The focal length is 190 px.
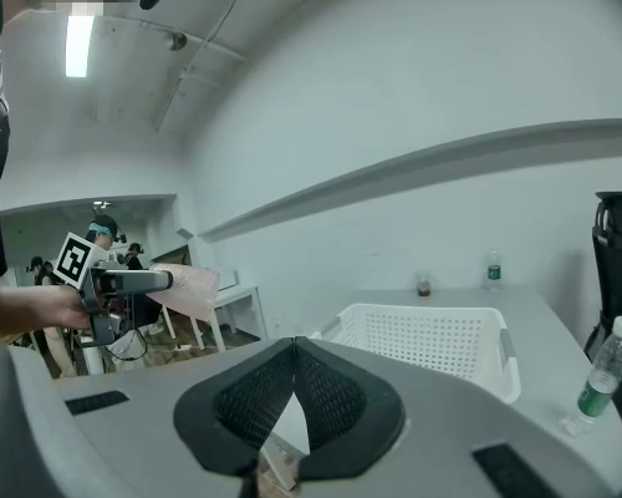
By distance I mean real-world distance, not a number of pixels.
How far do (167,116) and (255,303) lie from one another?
2.660 meters

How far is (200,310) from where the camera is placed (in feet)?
0.752

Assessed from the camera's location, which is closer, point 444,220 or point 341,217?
point 444,220

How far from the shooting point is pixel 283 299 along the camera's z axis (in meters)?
1.732

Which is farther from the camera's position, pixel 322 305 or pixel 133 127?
pixel 133 127

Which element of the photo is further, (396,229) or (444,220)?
(396,229)

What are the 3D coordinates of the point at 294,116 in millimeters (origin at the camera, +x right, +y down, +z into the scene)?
(-100, -919, 1148)

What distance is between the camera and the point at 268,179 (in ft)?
4.556

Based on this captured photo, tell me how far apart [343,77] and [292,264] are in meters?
1.383

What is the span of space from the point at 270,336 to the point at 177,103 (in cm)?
304.0

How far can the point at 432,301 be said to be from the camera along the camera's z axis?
33.28 inches

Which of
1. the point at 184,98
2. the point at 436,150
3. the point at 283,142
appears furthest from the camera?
the point at 184,98

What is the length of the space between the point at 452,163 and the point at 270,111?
4.231ft

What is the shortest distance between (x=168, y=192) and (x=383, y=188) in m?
2.624

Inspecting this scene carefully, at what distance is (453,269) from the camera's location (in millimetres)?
904

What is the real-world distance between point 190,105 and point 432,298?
3089 mm

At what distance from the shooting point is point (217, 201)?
1.896 m

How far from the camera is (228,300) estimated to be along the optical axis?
1667 mm

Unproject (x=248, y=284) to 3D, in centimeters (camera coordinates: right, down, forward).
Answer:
(-70.1, 40.2, 202.7)

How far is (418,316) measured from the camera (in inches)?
16.08

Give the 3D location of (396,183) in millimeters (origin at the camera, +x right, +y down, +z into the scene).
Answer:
(489, -368, 1010)

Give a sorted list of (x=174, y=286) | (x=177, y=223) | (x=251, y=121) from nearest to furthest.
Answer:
(x=174, y=286)
(x=251, y=121)
(x=177, y=223)

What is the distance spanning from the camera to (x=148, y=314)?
0.224m
